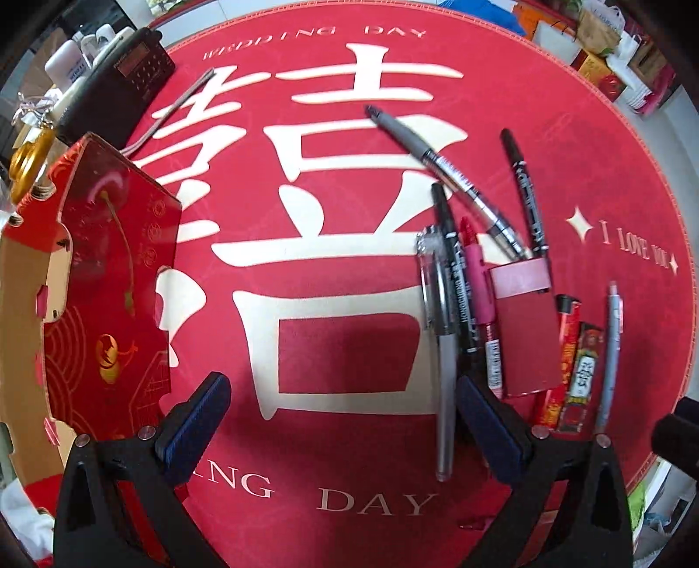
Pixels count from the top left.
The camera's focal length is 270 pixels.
Relative to the camera, the surface at (195, 431) sits at a depth of 7.4 cm.
The estimated distance from the surface at (123, 262) to the surface at (269, 122) is 13.2 cm.
The estimated depth of the surface at (503, 350) from the camera is 11.1 cm.
The actual distance between the surface at (195, 431) and the surface at (184, 492) is close to 11.2 cm.
